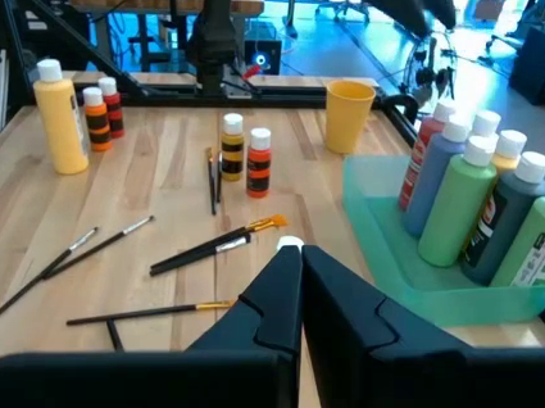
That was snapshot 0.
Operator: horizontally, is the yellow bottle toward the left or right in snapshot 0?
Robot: Left.
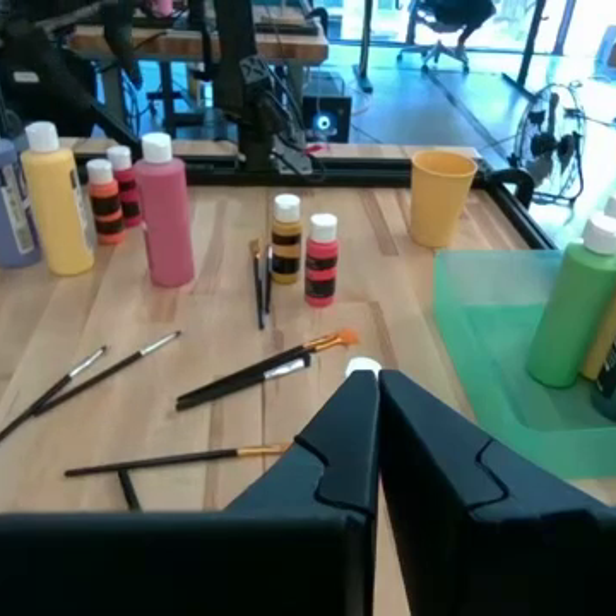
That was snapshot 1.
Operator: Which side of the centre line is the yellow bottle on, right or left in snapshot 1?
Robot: Left.
